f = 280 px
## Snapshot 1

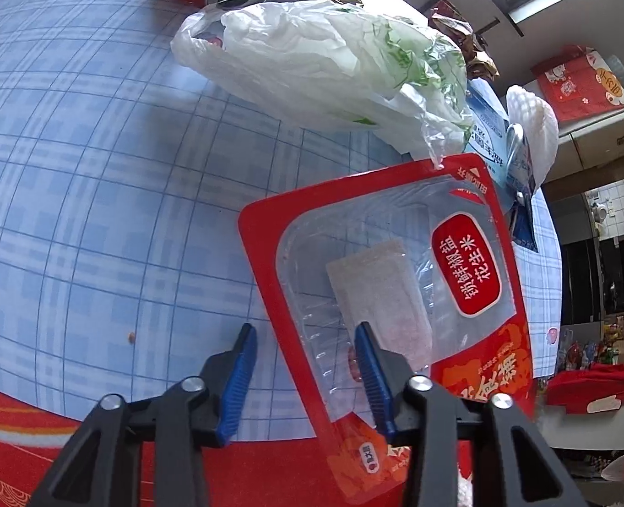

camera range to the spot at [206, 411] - 2.5 inches
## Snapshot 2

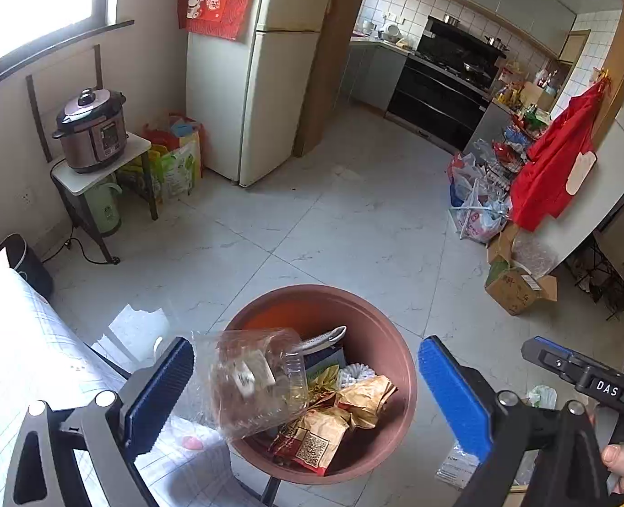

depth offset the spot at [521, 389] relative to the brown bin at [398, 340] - 30.0 inches
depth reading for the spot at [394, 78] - 93.5 inches
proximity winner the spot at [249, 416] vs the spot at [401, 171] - the spot at [249, 416]
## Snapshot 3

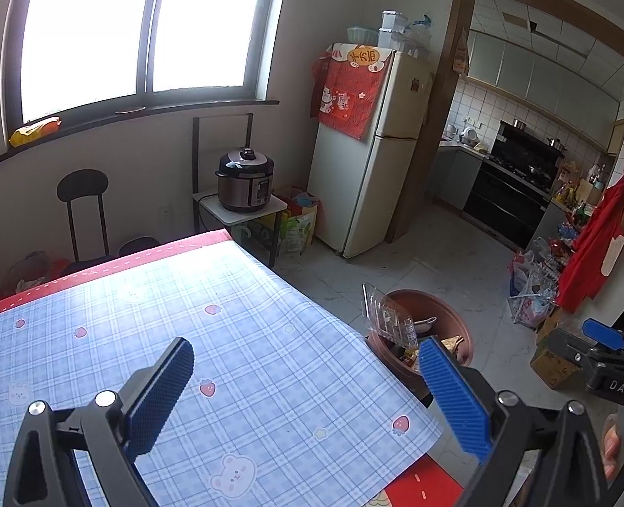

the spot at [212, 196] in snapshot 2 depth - 56.8 inches
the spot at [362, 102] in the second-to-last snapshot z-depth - 108.0 inches
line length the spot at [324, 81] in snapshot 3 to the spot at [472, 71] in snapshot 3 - 93.2 inches
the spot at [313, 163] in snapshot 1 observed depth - 6.6 inches
